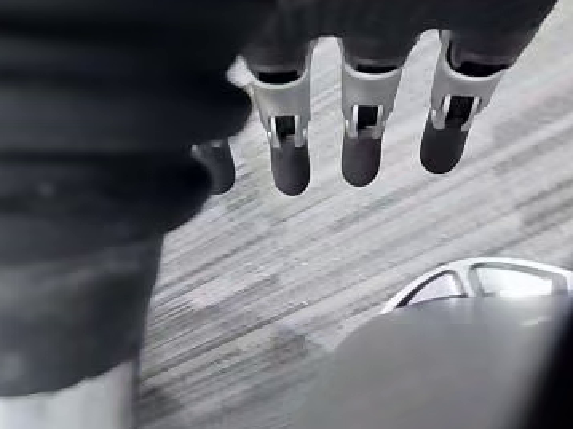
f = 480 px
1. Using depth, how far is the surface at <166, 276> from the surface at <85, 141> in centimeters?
approx. 75.7 centimeters
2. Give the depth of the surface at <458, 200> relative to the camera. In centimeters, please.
approx. 69.1 centimeters
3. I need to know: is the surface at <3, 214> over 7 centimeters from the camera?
no
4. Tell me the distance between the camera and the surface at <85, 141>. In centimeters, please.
approx. 5.3 centimeters
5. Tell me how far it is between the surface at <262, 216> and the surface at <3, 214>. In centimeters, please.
approx. 70.3 centimeters
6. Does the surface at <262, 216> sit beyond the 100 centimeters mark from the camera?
no
